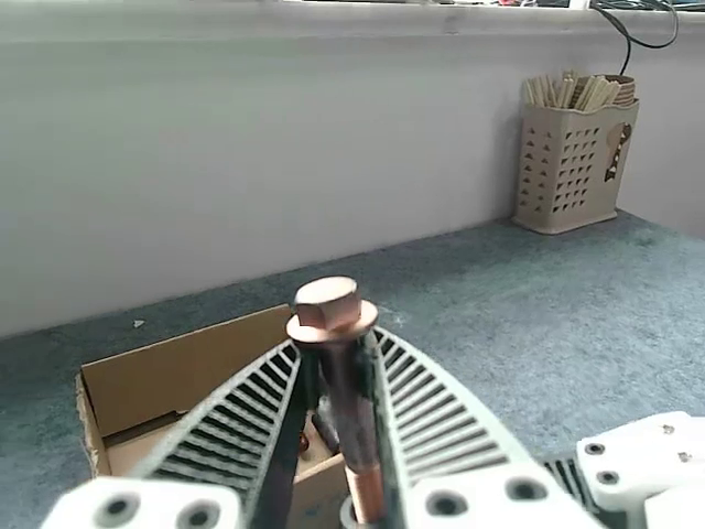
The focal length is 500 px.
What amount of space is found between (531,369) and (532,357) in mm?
16

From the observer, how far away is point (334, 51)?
0.459 metres

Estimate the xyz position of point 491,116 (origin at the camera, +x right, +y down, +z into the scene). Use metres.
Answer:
(0.160, -0.168, 0.570)

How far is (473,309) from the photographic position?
451mm

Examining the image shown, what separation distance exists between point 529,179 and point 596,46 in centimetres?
17.0

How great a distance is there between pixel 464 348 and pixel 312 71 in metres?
0.283

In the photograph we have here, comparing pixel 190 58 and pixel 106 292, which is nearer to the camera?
pixel 190 58

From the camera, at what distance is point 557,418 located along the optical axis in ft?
1.105

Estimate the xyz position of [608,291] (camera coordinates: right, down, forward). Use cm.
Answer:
(24.4, 2.7, 47.6)

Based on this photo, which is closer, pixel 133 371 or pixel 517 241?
pixel 133 371

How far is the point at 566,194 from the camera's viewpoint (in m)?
0.590

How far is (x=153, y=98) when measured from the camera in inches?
16.28

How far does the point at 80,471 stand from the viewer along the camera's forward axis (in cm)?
29.9

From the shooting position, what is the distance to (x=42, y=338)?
413mm

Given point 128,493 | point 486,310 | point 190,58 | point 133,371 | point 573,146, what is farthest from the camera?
point 573,146

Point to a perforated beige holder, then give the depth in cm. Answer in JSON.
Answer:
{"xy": [573, 154], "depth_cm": 56.8}

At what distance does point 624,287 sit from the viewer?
1.587 feet

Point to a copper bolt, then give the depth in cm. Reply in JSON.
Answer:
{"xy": [343, 386], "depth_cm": 11.3}
